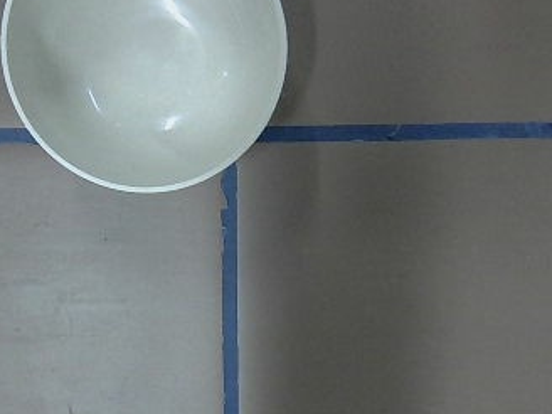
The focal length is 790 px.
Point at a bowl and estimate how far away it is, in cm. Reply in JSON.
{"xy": [145, 42], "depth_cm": 47.9}
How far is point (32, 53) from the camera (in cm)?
45.0
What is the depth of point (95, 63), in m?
0.483
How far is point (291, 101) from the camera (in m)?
0.489
